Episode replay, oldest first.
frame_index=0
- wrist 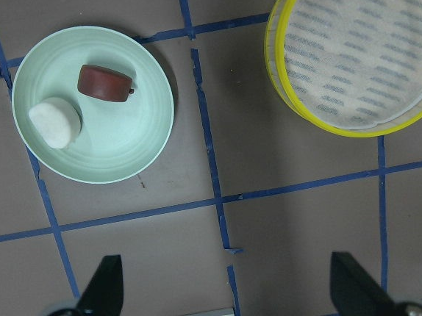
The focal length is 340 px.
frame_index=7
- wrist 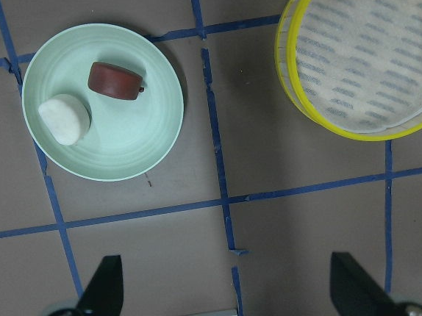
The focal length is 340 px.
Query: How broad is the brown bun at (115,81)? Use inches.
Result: 1.4 inches
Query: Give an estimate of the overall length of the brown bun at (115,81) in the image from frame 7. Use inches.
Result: 2.6 inches
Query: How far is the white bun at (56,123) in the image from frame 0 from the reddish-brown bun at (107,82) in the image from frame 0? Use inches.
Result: 3.2 inches
